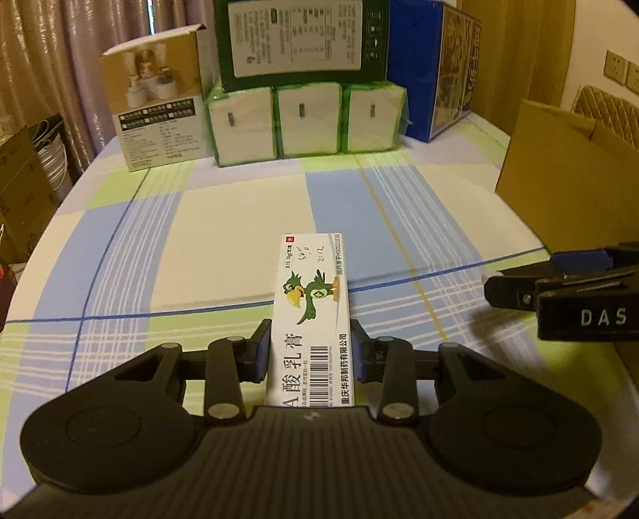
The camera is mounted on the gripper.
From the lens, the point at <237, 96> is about 29.9 centimeters away.
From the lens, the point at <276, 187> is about 32.2 centimeters away.
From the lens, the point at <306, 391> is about 11.6 centimeters away.
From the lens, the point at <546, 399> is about 5.1 centimeters away.
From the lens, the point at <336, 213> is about 28.9 centimeters away.
